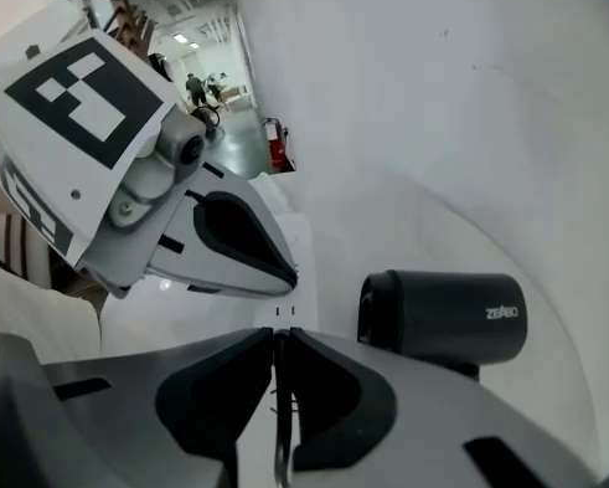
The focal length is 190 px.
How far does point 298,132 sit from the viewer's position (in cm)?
108.4

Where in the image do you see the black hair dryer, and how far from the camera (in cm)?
(447,319), 9.5 cm

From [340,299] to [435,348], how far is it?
9.6 centimetres

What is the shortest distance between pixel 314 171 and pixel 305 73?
25.95 inches

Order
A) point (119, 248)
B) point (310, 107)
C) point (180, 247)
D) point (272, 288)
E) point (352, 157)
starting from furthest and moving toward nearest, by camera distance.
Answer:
point (310, 107) > point (352, 157) > point (272, 288) > point (180, 247) > point (119, 248)

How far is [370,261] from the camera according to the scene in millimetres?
201

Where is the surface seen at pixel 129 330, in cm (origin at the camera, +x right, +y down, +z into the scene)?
(-20.5, 10.7, 15.8)

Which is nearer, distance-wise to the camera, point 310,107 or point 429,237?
point 429,237

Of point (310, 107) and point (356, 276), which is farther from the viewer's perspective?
point (310, 107)

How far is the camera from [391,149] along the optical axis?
384mm

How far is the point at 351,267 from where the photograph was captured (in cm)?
19.9

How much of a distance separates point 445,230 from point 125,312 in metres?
0.422

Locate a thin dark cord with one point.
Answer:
[282,446]

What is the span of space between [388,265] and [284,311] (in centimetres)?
12.1

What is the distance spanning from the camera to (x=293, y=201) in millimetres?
271

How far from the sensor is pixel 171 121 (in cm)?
6.8

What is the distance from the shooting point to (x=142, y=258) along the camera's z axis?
0.068 m

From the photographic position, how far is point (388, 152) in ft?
1.294

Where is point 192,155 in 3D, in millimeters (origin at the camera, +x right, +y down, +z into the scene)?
(-60, -48, 86)
